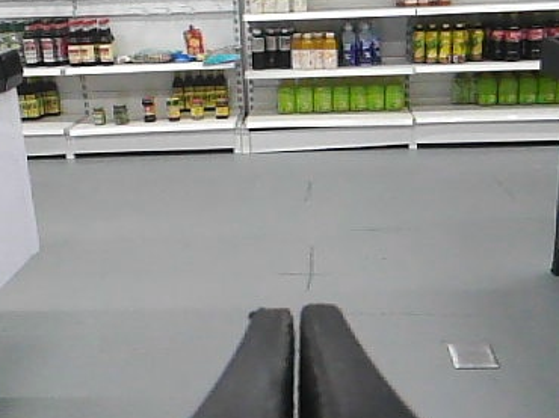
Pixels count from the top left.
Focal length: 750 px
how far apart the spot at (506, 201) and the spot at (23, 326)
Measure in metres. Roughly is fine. 1.95
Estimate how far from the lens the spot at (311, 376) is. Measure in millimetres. 100
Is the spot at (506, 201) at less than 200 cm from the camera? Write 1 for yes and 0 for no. 0
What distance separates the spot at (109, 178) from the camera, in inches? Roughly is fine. 146
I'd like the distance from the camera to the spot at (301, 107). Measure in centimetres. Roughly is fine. 414
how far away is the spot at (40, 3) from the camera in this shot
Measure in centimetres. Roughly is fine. 421
